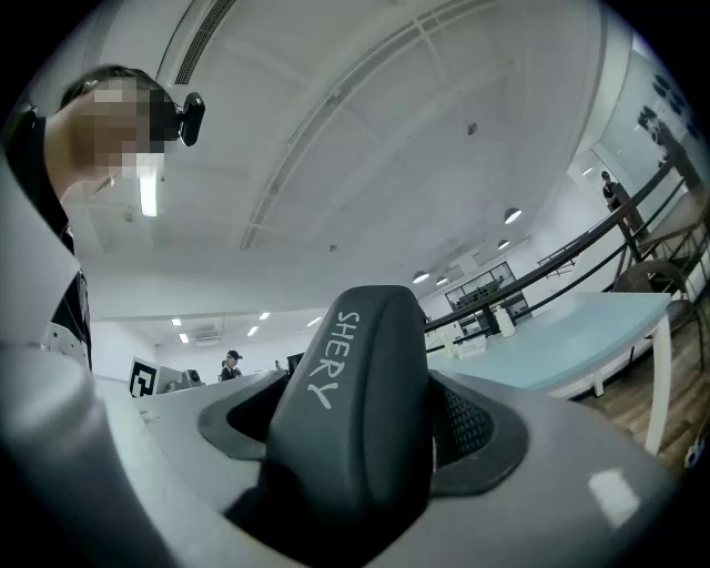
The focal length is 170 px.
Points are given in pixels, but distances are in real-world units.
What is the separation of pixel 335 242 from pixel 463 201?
3.746m

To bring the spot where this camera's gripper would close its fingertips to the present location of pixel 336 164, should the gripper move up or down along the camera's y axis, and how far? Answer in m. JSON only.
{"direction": "up", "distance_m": 2.060}

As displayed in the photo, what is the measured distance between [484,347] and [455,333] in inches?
334.50

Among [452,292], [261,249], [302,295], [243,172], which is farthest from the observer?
[452,292]

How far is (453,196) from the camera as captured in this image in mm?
3723

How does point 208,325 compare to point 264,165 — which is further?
point 208,325

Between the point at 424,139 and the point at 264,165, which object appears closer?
the point at 264,165

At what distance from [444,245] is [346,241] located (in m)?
4.016

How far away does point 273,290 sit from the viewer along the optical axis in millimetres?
3496

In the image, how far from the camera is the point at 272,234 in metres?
3.083

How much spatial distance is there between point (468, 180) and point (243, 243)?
5.303 m

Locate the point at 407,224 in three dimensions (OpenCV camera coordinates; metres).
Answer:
(1.492, -1.758, 4.328)

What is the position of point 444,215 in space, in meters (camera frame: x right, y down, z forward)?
(2.656, -2.132, 4.340)

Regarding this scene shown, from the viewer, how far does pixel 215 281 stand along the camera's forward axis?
8.909 ft

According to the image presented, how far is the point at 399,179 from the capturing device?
2977mm

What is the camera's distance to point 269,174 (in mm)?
1953

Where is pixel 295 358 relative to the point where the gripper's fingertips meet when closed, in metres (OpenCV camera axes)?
(-0.501, 0.567, 1.278)

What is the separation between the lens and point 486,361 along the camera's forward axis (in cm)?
67.8

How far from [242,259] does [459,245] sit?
7.446 m

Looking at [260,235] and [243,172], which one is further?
[260,235]

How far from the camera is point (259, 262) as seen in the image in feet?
10.597

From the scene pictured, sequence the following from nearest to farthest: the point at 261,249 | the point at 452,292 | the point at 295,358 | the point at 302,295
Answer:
the point at 295,358
the point at 261,249
the point at 302,295
the point at 452,292

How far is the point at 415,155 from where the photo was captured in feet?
8.349

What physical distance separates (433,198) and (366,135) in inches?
95.35

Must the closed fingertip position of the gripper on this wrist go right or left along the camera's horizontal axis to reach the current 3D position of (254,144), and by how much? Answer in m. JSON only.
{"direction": "left", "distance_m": 1.211}

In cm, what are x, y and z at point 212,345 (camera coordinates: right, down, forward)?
(-622.5, 251.4, 596.4)

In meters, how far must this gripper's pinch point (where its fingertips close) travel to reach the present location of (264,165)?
2.693
